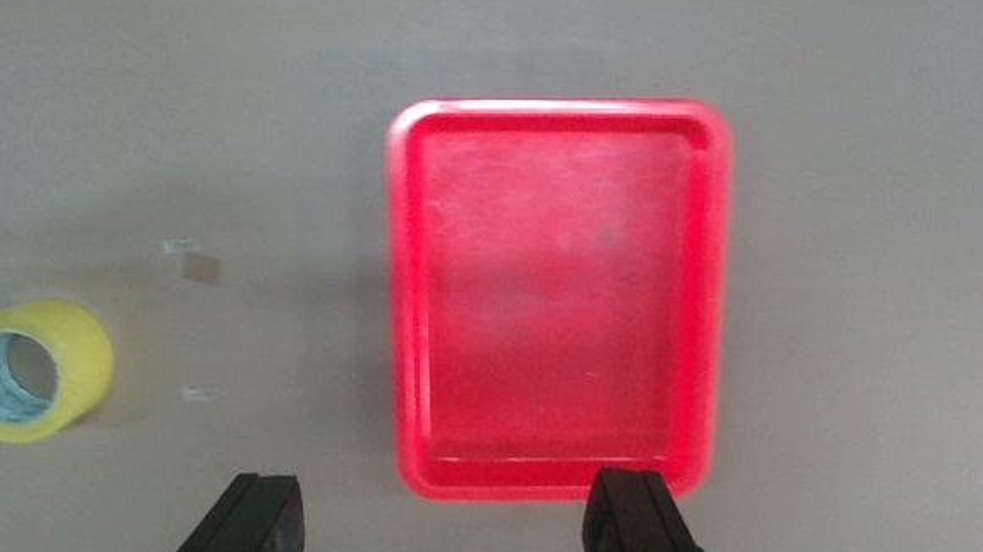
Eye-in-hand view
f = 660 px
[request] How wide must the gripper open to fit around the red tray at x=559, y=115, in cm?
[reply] 26.7 centimeters
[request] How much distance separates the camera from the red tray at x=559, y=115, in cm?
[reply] 51.0 centimeters
